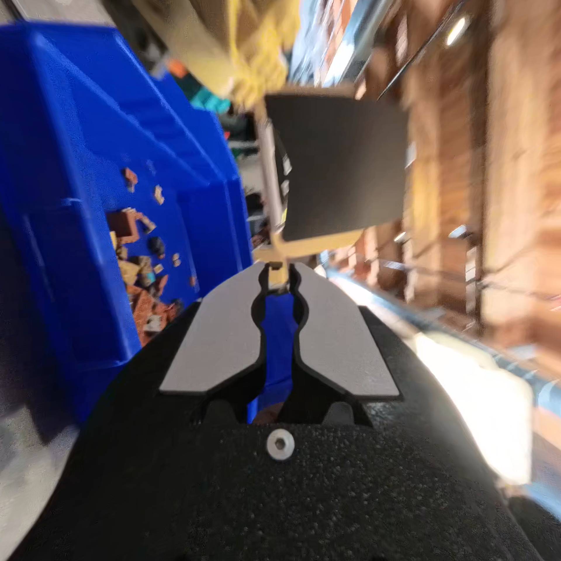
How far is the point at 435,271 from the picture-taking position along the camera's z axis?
3.47 m

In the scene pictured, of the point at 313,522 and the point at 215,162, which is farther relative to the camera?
the point at 215,162

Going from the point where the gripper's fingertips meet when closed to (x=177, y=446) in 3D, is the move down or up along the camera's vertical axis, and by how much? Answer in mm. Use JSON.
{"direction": "down", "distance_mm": 43}

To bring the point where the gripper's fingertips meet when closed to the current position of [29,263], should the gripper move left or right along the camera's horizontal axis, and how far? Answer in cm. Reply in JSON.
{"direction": "left", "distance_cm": 12.7}

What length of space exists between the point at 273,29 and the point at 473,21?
411.7cm

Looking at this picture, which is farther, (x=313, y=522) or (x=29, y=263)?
(x=29, y=263)

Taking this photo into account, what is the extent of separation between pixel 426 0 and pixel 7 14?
4.60m

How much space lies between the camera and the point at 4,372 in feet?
0.35

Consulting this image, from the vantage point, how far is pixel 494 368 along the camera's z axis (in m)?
0.45

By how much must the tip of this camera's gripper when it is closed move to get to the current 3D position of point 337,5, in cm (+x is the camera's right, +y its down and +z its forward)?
(108.7, -519.4, 431.1)

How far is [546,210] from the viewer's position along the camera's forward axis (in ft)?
6.83

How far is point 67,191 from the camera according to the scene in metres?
0.10

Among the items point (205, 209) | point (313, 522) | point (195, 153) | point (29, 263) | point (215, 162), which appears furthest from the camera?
point (205, 209)

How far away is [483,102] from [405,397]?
3.77m

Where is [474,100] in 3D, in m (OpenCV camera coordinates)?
(2.120, -1.967, 2.574)

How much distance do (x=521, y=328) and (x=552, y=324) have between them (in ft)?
0.72

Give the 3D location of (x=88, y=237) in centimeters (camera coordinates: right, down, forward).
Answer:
(-8.5, -1.9, 10.4)

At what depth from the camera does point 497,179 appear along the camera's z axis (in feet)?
6.92

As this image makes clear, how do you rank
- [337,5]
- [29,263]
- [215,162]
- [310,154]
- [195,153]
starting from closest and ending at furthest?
[29,263] < [195,153] < [215,162] < [310,154] < [337,5]

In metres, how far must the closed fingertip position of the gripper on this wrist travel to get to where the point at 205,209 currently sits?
0.28

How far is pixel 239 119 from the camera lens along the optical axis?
1.95 meters

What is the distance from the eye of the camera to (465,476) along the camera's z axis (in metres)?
0.05

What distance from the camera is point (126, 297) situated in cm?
12.1

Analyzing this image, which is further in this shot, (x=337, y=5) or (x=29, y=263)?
(x=337, y=5)

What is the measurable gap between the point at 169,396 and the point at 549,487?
2.62 metres

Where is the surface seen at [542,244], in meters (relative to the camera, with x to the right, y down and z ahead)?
(2.389, -0.330, 2.149)

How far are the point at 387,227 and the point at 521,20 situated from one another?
2887 millimetres
